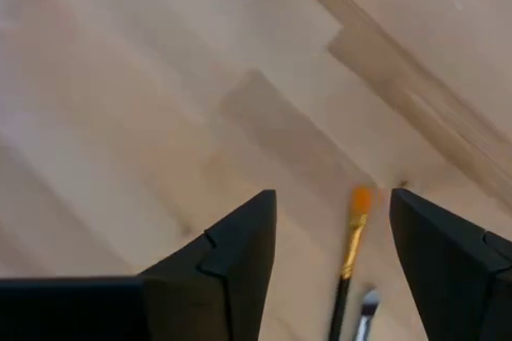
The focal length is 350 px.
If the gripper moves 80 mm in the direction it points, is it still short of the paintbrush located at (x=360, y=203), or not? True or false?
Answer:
false
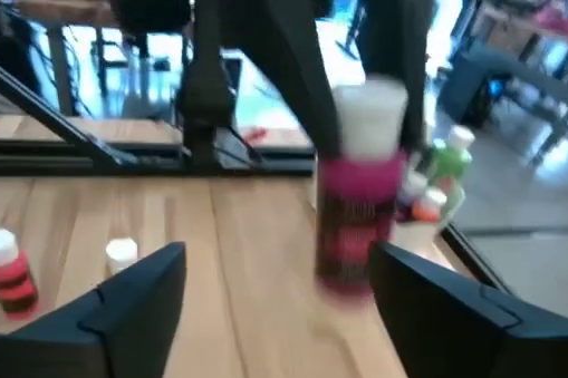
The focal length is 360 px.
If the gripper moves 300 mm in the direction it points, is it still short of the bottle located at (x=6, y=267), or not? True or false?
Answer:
false
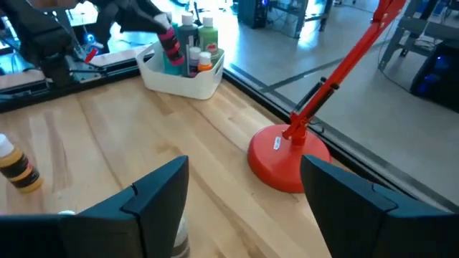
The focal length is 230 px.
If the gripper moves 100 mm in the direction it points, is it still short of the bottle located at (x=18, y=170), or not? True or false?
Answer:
true
